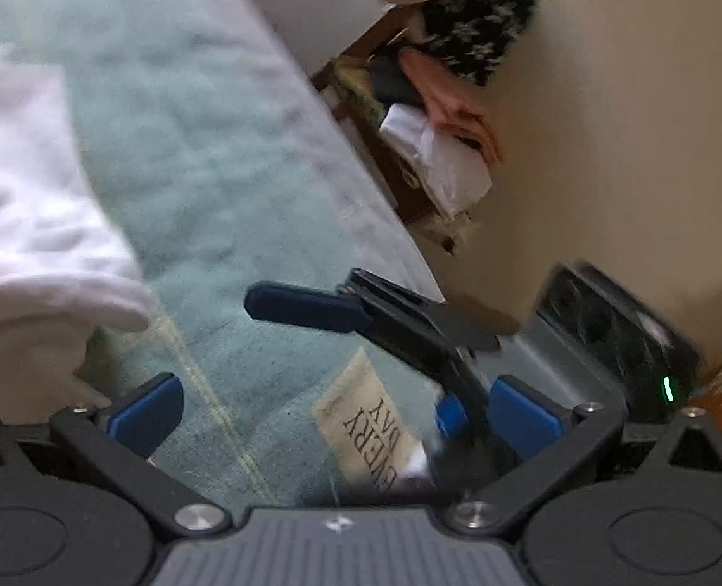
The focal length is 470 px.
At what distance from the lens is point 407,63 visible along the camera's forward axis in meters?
0.925

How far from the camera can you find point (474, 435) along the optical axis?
192 mm

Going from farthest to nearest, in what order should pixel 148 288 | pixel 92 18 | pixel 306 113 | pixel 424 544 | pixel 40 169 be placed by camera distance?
pixel 306 113 > pixel 92 18 > pixel 148 288 > pixel 40 169 > pixel 424 544

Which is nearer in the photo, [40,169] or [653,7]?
[40,169]

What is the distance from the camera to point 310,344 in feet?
0.851

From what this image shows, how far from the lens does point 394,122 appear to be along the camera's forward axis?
84.3cm

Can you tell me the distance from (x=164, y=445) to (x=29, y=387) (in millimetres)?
58

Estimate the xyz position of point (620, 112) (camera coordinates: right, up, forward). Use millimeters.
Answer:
(723, 483, 1083)

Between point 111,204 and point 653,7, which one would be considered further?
point 653,7

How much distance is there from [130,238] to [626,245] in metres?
1.352

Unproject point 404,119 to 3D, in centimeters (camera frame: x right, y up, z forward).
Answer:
(8.6, 33.3, 86.1)

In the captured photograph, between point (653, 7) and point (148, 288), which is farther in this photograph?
point (653, 7)

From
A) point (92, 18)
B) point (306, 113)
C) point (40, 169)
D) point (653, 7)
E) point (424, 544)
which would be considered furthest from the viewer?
point (653, 7)

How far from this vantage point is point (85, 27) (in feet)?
0.710

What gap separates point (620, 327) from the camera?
0.667ft

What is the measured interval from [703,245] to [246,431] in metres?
1.413

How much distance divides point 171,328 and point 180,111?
147 millimetres

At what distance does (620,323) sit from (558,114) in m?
1.150

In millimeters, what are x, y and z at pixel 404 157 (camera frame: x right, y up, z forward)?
(83, 256, 862)

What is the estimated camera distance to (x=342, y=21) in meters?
1.237

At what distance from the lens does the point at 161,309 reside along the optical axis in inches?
7.57

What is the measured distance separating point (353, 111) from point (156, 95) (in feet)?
2.280

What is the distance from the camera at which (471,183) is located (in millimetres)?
942
